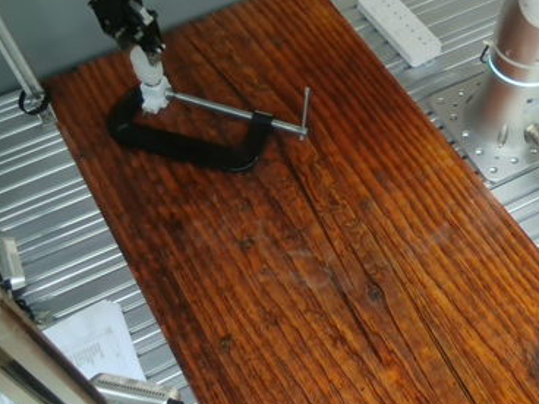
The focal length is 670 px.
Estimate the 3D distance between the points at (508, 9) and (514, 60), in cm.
8.4
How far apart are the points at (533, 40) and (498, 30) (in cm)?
7.1
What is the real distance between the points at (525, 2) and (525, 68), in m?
0.127
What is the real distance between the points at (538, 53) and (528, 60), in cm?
2.1
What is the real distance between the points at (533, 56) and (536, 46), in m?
0.021
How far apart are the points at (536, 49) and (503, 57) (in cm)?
6.5
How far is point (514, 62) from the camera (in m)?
1.072
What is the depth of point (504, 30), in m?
1.048
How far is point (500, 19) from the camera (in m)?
1.058
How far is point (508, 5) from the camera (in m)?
1.018
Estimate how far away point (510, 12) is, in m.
1.017
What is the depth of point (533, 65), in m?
1.064
